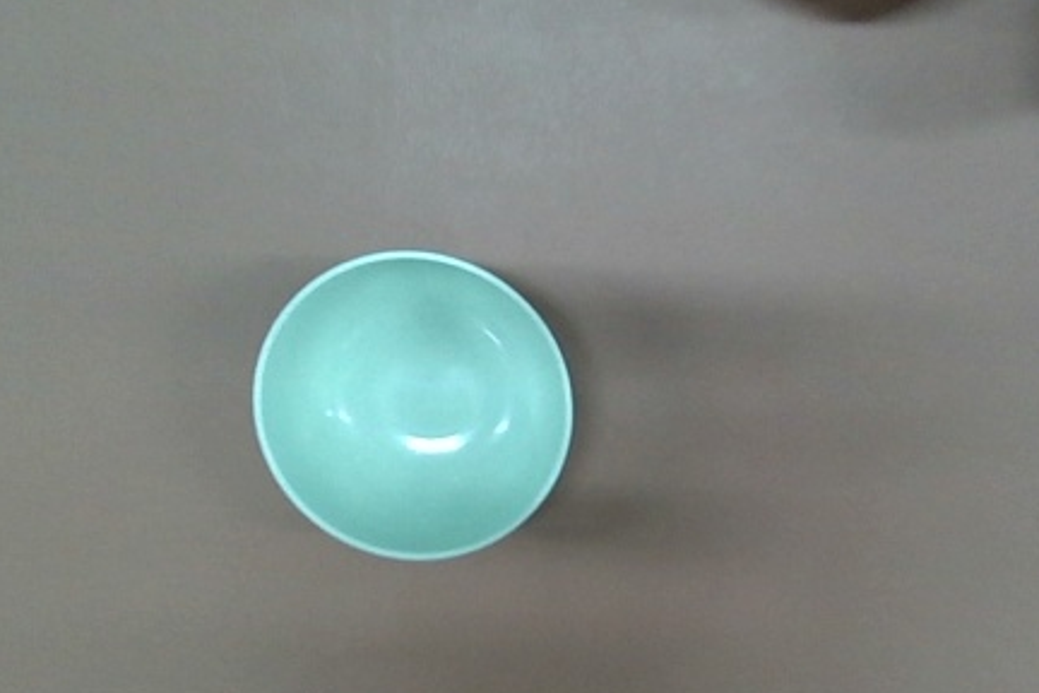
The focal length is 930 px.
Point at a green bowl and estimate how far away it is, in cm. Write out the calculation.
Pixel: (412, 381)
Edge pixels: (253, 405), (571, 405)
Size in the image = 571 - 253 = 318 px
Real size ≈ 13.5 cm
Depth = focal length × real size / size in the image = 930 × 13.5 / 318 = 39.5 cm
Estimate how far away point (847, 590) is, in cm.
47.5
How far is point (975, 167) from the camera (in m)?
0.41
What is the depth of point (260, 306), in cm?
43.3
